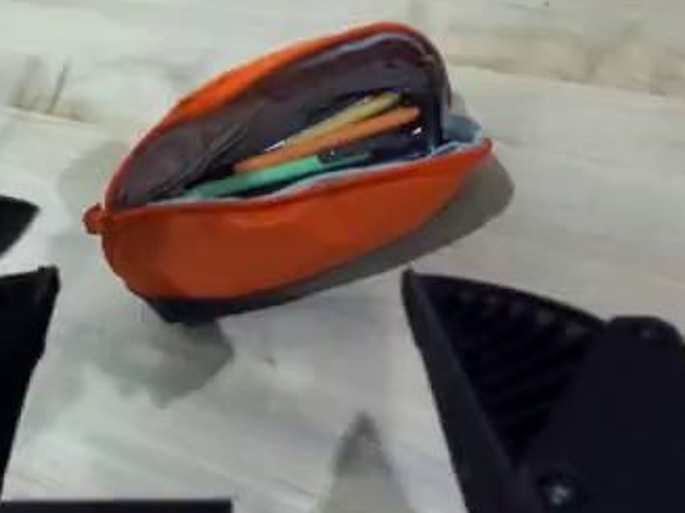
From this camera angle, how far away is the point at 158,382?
0.474 metres

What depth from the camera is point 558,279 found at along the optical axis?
445 mm

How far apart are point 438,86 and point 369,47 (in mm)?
48

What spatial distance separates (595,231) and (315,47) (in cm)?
18.6

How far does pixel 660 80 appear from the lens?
1.534ft

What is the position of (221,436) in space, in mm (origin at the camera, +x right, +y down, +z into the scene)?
(-73, 107, 456)

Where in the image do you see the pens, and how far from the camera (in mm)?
(308,147), 452 mm

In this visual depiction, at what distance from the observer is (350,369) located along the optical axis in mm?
453

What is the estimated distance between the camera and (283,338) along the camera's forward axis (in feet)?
1.528

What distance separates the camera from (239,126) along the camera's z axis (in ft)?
1.397

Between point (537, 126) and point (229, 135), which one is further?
point (537, 126)

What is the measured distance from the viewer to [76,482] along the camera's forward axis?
465mm

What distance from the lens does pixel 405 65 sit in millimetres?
421

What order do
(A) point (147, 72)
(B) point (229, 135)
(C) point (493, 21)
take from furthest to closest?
(A) point (147, 72)
(C) point (493, 21)
(B) point (229, 135)

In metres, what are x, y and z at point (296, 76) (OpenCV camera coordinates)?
(-0.025, -0.097, 0.411)

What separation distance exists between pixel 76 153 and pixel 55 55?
9.3 cm

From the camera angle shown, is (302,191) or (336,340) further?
(336,340)

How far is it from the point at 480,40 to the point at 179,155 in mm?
209
